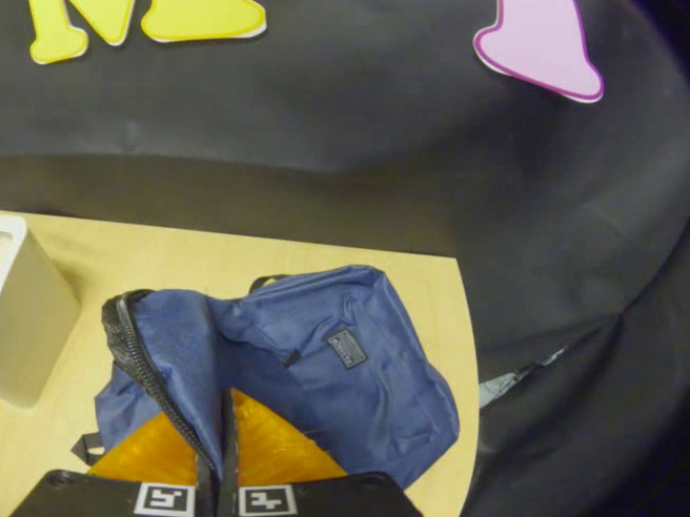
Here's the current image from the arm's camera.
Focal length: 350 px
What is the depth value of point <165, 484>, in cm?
6.2
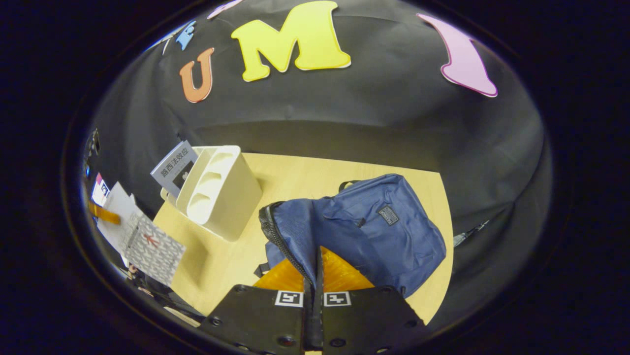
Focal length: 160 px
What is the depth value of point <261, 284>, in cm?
7.6
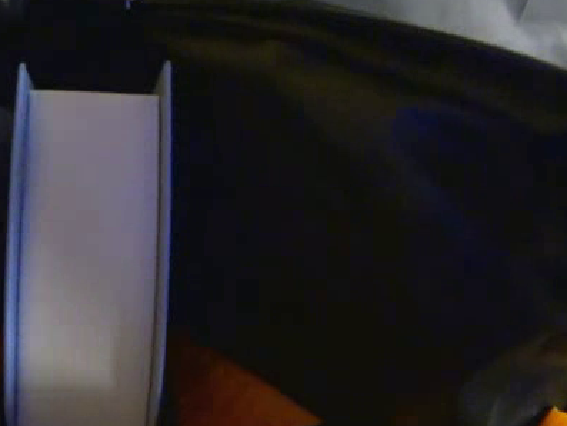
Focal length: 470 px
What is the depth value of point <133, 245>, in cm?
11.2
